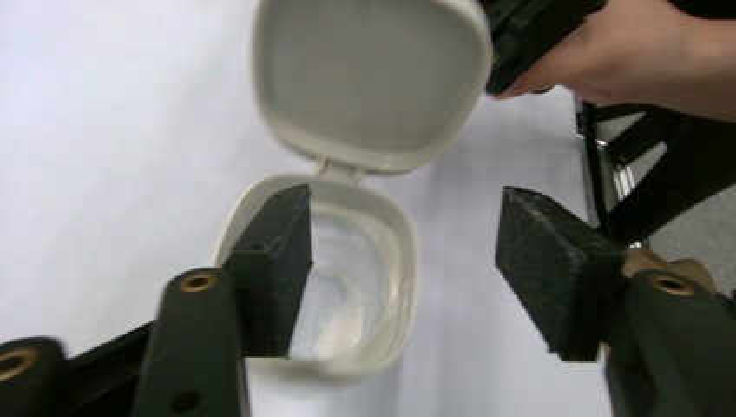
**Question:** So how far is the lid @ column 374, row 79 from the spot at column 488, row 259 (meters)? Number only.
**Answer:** 0.186

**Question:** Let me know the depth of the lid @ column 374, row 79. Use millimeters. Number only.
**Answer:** 126

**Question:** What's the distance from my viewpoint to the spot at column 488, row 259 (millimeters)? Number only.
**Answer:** 271

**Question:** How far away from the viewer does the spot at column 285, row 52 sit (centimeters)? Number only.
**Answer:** 12.4

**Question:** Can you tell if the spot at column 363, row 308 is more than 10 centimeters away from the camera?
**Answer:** Yes.

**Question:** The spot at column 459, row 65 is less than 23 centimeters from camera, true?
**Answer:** Yes.

